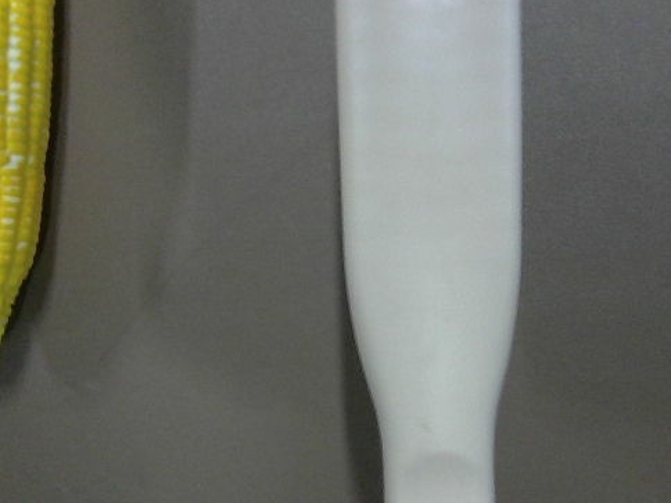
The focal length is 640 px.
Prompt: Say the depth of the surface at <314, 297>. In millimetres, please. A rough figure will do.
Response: 235 mm

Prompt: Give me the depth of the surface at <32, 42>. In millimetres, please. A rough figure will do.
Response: 221 mm

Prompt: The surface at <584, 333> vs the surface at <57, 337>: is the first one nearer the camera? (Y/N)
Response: Y

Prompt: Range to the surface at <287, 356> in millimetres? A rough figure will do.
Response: 237 mm

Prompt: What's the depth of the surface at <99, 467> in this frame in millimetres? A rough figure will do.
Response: 254 mm

